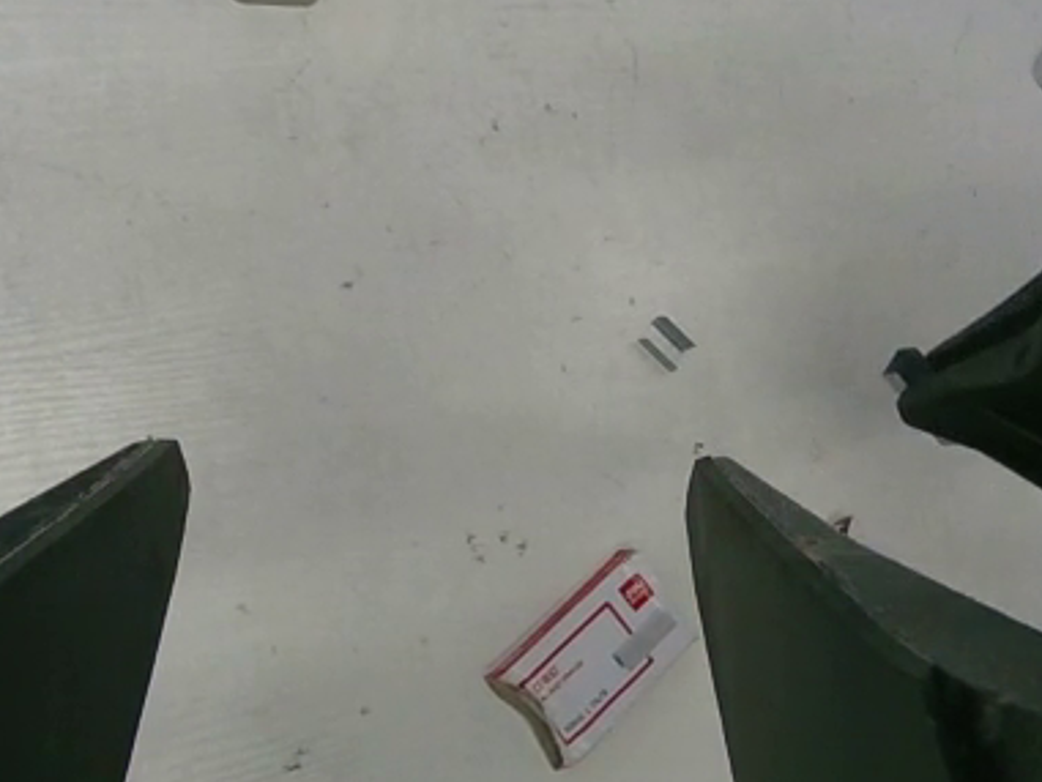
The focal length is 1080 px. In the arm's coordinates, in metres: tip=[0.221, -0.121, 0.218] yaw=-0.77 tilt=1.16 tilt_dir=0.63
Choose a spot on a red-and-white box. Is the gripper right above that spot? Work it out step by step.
Red-and-white box: pixel (597, 652)
Going straight down, the gripper lands at: (231, 550)
Error right in the image ≈ 0.120 m
Error up in the image ≈ -0.031 m
Image right, in the arm's axes = (cos(yaw), sin(yaw)) = (cos(-0.77), sin(-0.77)) = (0.718, -0.696)
Image up, in the arm's axes = (-sin(yaw), cos(yaw)) = (0.696, 0.718)
Move = error right × image right + error up × image up = 0.120 × (0.718, -0.696) + (-0.031) × (0.696, 0.718) = (0.065, -0.106) m
Target = tip + move = (0.221, -0.121) + (0.065, -0.106) = (0.286, -0.227) m
Length of the move = √(0.065² + (-0.106)²) = 0.124 m
Lined up (within 0.02 m)? 0.124 ≥ 0.02, so no
